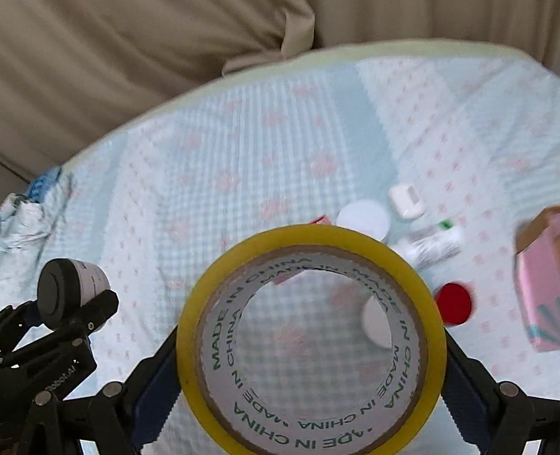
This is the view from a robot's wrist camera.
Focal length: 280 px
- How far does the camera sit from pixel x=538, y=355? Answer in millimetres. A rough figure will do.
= 224
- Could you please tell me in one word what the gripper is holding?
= Tape
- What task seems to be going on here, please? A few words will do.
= Handling a roll of tape
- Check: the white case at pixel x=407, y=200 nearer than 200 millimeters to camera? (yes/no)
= No
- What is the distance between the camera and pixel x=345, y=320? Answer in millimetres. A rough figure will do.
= 338
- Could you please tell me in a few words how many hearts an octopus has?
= It has three hearts
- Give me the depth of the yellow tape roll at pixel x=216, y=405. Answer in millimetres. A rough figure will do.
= 87
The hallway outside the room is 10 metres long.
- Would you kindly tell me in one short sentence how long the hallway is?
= The hallway is 10 metres long.
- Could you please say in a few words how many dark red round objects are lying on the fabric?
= Just one
